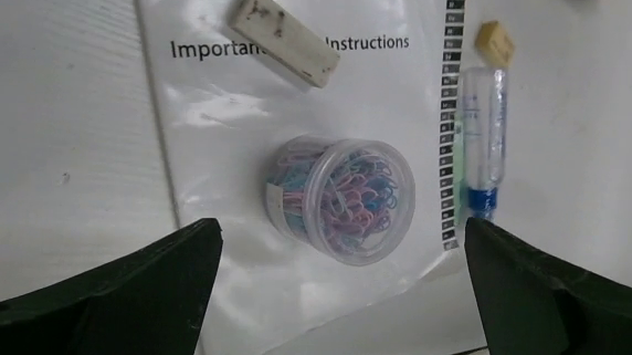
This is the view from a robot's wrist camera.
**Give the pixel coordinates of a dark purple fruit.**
not in this picture

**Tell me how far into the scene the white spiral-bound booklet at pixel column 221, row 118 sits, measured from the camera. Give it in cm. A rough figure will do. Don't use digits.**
twenty-one centimetres

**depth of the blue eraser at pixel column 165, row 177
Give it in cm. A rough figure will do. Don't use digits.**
blue eraser not found

